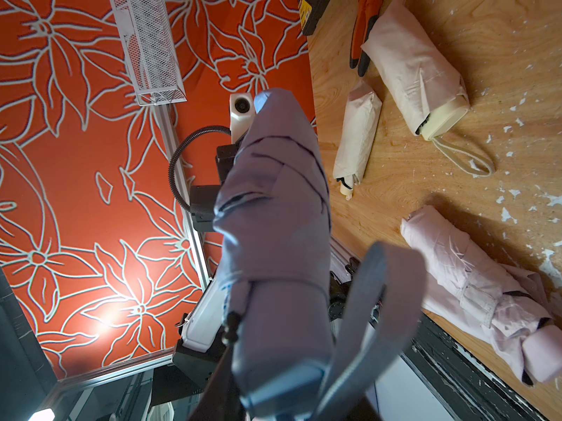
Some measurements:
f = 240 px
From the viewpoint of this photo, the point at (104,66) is 602 millimeters away.
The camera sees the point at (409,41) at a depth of 268 millimeters.
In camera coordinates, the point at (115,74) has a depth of 610 millimeters.
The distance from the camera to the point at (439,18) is 263 millimeters.
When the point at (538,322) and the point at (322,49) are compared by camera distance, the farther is the point at (322,49).
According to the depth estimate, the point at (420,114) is 256 millimeters from the camera.
